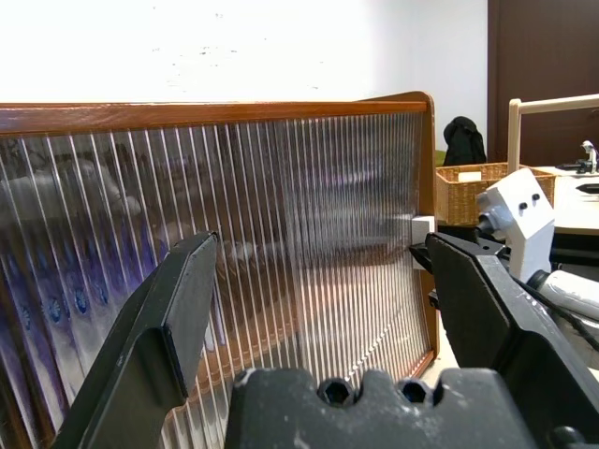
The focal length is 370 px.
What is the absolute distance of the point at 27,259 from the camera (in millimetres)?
147

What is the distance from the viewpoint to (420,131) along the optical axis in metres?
0.387

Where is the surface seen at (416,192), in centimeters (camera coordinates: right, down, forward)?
(12.3, -3.5, 39.2)

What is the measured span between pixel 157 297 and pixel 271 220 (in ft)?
0.564

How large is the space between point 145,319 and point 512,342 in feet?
0.226

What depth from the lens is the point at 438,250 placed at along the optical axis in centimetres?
10.6

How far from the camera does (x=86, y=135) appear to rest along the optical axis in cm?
15.8

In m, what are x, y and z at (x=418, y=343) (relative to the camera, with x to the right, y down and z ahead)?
(0.135, 0.134, 0.417)

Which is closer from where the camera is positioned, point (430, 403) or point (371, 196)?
point (430, 403)

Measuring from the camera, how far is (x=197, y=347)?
3.32 inches

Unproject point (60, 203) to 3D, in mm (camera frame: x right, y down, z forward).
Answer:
(-100, -9, 154)

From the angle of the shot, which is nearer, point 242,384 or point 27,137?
point 242,384

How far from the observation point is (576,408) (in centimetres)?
6.0

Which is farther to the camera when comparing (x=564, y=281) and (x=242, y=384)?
(x=564, y=281)

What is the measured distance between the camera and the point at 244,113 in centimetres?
21.7

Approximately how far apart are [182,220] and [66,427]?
0.147 m

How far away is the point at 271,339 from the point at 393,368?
0.587 ft

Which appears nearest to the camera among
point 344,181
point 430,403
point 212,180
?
point 430,403

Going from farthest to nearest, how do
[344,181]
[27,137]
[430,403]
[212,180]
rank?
[344,181], [212,180], [27,137], [430,403]

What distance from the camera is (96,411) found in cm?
5.8

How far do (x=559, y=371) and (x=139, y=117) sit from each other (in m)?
0.174

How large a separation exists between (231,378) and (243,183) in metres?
0.120

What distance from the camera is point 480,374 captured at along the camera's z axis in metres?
0.061
